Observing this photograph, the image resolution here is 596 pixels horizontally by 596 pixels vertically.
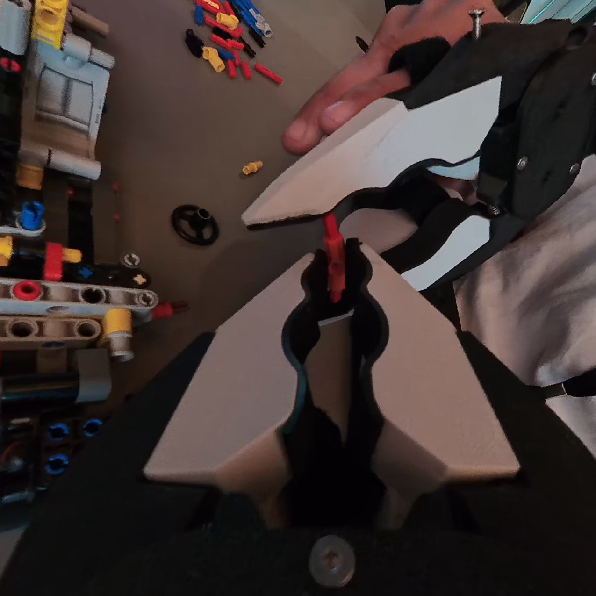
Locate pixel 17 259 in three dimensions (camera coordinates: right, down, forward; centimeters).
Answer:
(-8.5, -1.2, 12.7)

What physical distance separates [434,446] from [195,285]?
14.0 cm

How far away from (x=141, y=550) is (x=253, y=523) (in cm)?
1.5

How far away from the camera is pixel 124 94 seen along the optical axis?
21.1 cm

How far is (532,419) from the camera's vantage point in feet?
0.23

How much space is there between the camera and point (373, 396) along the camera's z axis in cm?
7.7

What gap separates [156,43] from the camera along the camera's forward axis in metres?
0.25

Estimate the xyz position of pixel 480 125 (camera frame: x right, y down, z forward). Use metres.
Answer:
(0.068, -0.063, 0.132)

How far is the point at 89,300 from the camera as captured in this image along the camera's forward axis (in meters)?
0.13

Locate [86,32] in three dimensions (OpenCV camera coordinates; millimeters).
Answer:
(-110, -141, 216)

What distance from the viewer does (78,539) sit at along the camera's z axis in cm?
5.9

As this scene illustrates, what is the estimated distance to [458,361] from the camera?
0.08 meters

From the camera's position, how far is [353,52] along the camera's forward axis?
0.47 meters

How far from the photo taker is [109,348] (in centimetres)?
12.6
